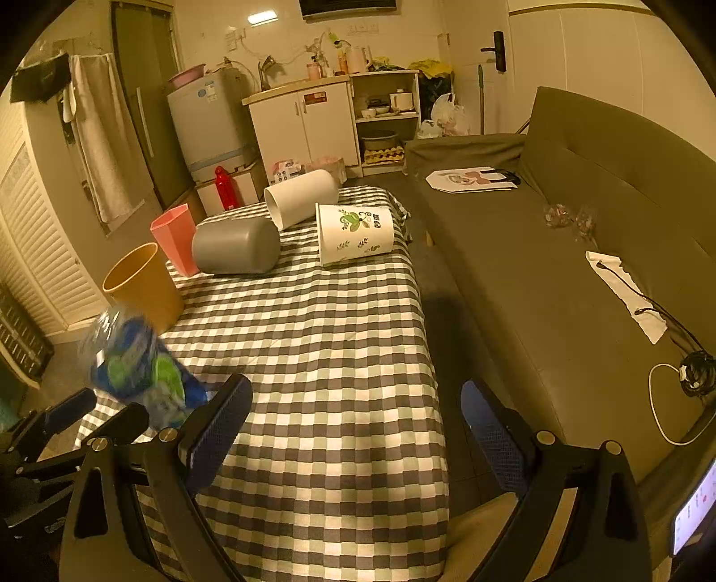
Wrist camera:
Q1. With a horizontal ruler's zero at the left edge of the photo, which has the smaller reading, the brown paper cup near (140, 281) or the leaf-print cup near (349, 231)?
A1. the brown paper cup

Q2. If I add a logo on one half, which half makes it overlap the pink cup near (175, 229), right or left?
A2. left

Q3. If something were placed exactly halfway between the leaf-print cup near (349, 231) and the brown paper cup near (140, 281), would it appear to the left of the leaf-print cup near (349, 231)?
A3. yes

